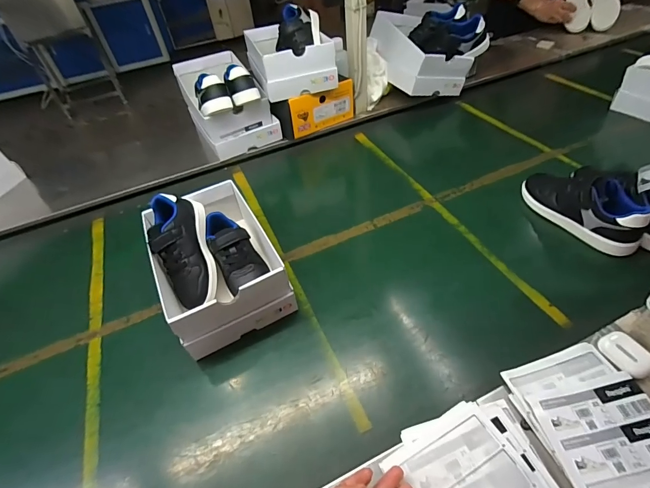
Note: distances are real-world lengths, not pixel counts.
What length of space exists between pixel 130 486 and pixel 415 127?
1.11m

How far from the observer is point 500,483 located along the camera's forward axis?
37.8 cm

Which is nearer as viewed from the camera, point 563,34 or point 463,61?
point 463,61

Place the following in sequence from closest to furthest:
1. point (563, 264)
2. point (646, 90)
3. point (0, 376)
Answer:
point (0, 376) < point (563, 264) < point (646, 90)

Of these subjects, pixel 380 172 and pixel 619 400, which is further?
pixel 380 172

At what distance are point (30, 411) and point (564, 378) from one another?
2.513 feet

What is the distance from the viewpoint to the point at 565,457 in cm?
38.9

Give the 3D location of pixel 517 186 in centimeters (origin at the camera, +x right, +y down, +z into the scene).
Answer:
(41.4, -12.3, 75.1)

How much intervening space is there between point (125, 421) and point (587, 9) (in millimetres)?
1836

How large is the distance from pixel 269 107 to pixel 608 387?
89.2 cm

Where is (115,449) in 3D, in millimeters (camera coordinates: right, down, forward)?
(-284, 279, 474)

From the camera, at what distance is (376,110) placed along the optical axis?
3.428 ft

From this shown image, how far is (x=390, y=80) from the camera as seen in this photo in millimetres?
1047

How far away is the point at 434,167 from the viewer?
1.18 metres

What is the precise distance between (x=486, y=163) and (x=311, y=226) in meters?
0.58

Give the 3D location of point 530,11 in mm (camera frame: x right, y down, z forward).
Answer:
(754, -855, 1283)

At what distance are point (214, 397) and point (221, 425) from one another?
4.3cm

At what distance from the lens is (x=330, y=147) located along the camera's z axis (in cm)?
101.6

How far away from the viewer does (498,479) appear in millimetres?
380

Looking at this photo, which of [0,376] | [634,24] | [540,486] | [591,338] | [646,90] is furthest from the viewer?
[634,24]

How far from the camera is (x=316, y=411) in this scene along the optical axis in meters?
0.48

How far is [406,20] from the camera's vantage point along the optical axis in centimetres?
113.5

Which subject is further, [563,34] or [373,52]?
[563,34]
